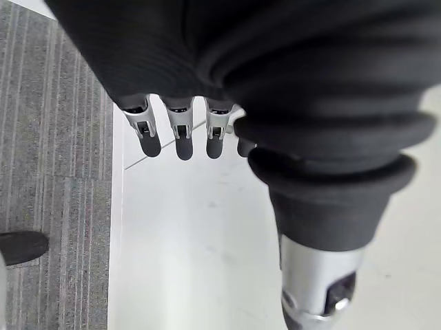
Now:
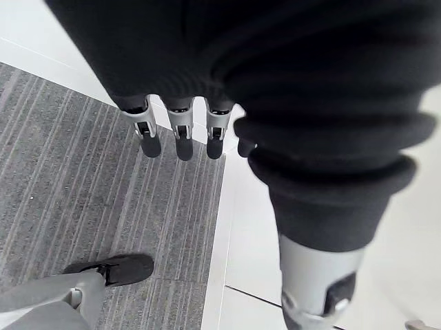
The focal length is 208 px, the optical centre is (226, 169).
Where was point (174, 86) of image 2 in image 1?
on the gripper
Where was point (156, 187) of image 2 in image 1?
[24, 77]
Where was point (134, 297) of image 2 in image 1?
[18, 192]
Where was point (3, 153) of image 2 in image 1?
out of view
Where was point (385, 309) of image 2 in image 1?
hidden
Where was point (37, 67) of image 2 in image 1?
out of view
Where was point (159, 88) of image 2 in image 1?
on the gripper
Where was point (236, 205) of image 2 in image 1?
hidden
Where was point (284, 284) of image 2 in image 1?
on the gripper
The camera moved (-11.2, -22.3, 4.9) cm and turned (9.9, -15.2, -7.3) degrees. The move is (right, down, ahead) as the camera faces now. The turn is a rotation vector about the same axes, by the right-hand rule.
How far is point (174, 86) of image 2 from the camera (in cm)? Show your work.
Match in image 1: it moves with the camera, so can't triangulate
Depth by eye ~ 6.6 cm
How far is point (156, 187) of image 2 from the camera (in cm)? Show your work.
Match in image 1: (24, 77)
Lens distortion: small
With the camera's turn undone = (24, 77) rotated by (-9.9, 15.2, 7.3) degrees = (126, 113)
Disparity in y = 113 - 187 = -74 px
Pixels from centre = 113 - 169 = -56 px
Depth = (focal length * move down - pixels from centre * move ahead) / disparity = (208 * (-22.3) - (-56) * 4.9) / (-74) = (-4638.4 - (-274.4)) / (-74) = -4364 / (-74) = 59.0 cm
